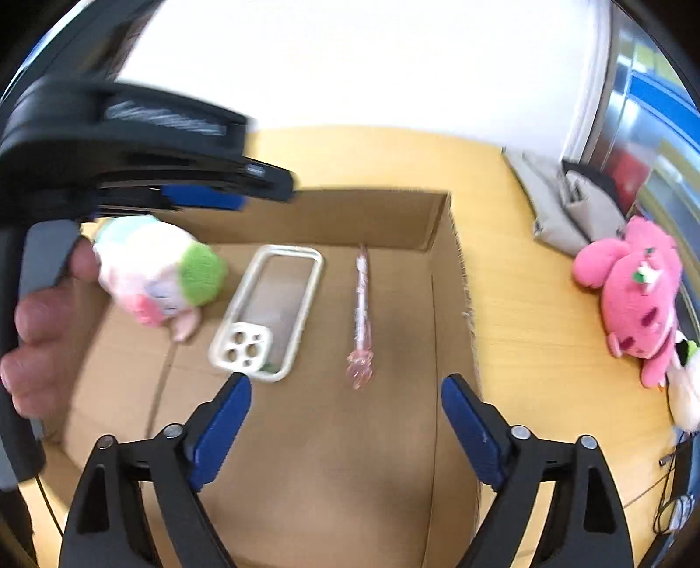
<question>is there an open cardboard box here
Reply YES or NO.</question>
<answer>YES</answer>
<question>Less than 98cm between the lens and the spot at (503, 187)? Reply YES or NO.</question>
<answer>YES</answer>
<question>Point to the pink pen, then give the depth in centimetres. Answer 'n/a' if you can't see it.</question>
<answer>(362, 315), 24.3cm</answer>
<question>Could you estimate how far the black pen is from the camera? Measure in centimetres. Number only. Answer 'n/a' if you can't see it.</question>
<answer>n/a</answer>
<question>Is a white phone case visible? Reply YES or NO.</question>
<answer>YES</answer>
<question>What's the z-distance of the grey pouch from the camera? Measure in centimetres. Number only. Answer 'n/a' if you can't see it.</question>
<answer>31.2</answer>
